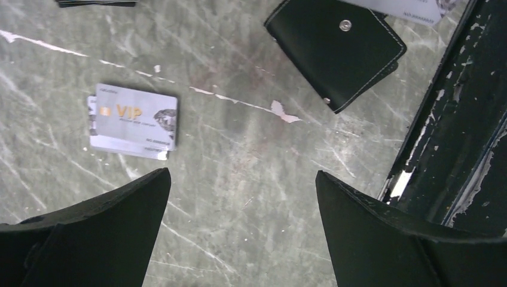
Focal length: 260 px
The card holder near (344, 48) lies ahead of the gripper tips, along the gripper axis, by 125 mm.
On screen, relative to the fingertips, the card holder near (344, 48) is higher.
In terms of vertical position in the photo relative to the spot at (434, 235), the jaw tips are further up.
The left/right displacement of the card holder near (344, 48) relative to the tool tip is 84 mm right.
